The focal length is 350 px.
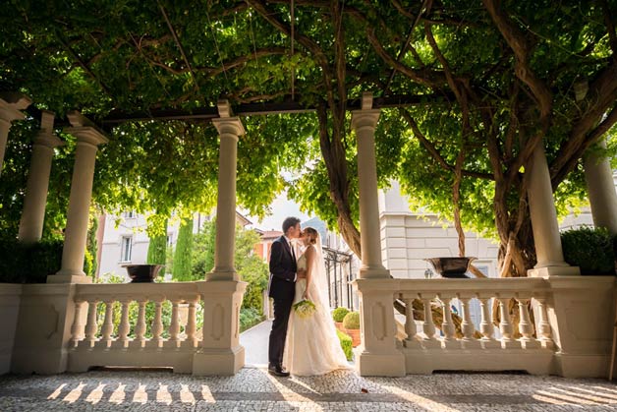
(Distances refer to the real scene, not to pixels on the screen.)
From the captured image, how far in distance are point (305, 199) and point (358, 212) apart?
3.91 feet

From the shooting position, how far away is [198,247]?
66.4 ft

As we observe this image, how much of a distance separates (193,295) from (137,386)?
1.11 m

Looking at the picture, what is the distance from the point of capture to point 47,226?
5.88 meters

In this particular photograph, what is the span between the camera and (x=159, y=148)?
5.97 metres

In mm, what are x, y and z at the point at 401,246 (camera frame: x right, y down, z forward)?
(3068, 1331, 11438)

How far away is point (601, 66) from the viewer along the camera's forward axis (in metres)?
4.25

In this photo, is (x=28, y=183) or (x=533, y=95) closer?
(x=533, y=95)

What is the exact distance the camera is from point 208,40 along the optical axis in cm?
402

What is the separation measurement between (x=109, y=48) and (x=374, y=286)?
13.0ft

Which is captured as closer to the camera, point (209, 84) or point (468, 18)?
point (468, 18)

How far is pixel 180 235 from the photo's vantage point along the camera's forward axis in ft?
60.3

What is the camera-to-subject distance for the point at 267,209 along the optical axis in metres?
7.11

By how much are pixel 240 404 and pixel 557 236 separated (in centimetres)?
395

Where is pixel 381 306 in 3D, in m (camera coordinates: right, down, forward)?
(0.85, 1.17, 4.04)

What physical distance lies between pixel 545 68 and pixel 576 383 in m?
3.53

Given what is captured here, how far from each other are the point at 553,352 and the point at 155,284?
4.79 metres

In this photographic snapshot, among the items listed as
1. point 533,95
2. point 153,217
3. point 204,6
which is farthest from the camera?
point 153,217

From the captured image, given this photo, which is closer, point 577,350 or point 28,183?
point 577,350

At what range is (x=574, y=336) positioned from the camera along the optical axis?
385 centimetres

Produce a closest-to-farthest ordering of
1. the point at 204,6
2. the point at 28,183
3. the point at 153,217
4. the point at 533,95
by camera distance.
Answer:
the point at 204,6, the point at 533,95, the point at 28,183, the point at 153,217

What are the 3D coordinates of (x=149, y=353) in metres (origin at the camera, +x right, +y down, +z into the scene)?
(-1.94, 1.80, 4.22)

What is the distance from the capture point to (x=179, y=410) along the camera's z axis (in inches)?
113
